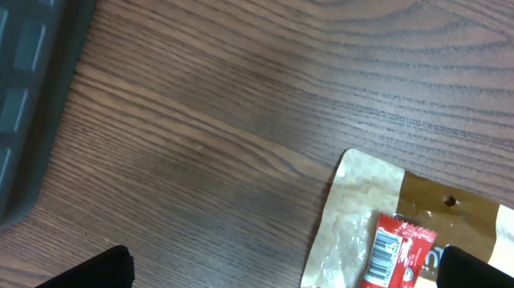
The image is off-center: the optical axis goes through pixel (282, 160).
Input: what's the x/y/z offset of the red packet from the fingertips in inches? camera axes: x right, y up, z backward
Output: [2.9, -0.5, -3.0]
Input: What is the vector from the point where the gripper's fingertips close together to the brown snack pouch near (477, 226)? Camera axes: x right, y up, z backward. Unit: inches.
Output: [5.1, -0.4, -3.7]
